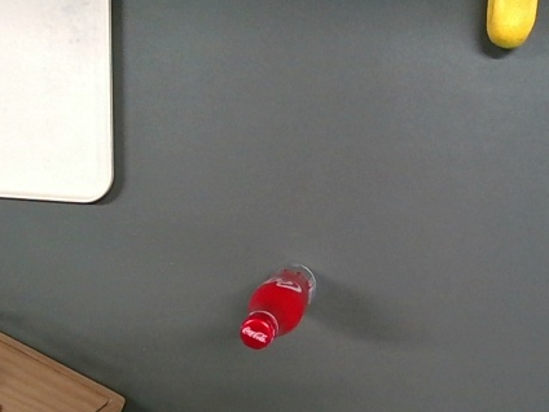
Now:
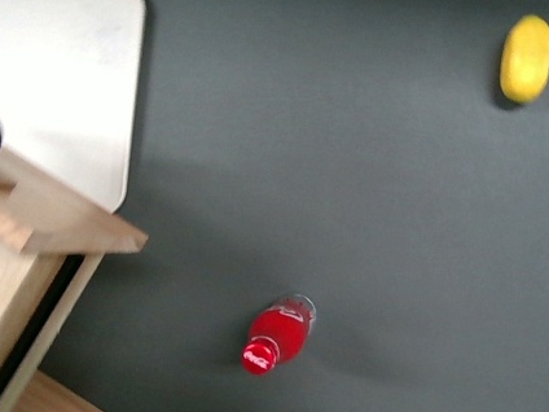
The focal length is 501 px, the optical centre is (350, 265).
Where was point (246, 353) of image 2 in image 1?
[245, 328]
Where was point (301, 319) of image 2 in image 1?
[299, 289]
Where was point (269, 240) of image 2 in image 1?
[262, 211]
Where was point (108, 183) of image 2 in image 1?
[93, 166]
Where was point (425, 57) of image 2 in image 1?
[406, 8]
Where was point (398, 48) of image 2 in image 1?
[377, 0]
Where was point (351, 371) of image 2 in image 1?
[354, 335]
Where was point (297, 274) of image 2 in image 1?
[292, 243]
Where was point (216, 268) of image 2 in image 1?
[212, 244]
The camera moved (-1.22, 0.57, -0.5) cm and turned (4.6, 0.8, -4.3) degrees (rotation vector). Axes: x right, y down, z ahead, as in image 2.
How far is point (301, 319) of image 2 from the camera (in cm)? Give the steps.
Match in image 1: (299, 289)
Lens distortion: small
With the camera's turn undone = (299, 289) rotated by (-4.6, -0.8, 4.3) degrees = (288, 325)
Parallax in x = 288 - 301 = -13 px
Pixels from centre = 288 - 350 = -62 px
Depth = (focal length * move right - pixels from centre * move ahead) / parallax = (501 * (-1.22) - (-62) * (-0.5)) / (-13) = (-611.22 - 31) / (-13) = -642.22 / (-13) = 49.4 cm
